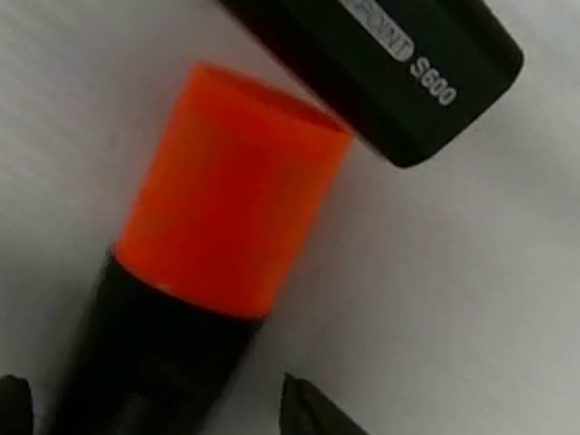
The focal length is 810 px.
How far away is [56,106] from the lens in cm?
12.7

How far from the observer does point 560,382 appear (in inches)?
5.80

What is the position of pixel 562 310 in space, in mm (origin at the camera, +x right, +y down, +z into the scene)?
(46, 16, 143)

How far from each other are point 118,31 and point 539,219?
2.88 inches

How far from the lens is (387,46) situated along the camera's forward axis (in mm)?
114

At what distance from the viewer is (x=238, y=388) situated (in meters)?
0.145

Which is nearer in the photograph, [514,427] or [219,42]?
[219,42]

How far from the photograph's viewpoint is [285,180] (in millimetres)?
120

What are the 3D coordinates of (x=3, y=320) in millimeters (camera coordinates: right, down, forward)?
(-51, 18, 139)

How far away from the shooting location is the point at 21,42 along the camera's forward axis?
0.124 meters

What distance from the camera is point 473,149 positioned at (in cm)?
13.3

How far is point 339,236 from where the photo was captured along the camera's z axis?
0.136 m

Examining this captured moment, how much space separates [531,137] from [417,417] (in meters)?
0.053

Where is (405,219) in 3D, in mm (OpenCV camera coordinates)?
(18, 1, 136)

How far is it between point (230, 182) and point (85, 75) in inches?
1.16

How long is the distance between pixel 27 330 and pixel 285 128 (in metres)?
0.061

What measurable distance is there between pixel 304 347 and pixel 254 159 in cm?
4.1

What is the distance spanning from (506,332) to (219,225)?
0.056m

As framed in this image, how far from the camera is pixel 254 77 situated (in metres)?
0.127

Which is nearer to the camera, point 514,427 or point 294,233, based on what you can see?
point 294,233
